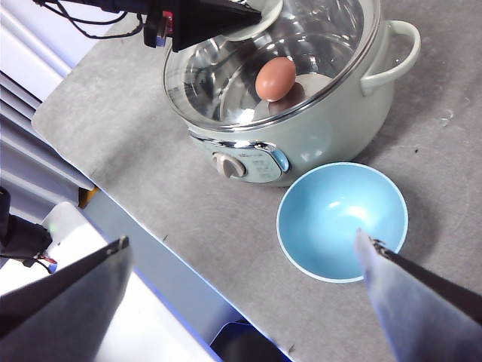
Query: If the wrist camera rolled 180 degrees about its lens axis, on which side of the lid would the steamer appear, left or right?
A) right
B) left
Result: B
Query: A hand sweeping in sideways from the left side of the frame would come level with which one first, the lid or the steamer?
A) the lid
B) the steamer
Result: A
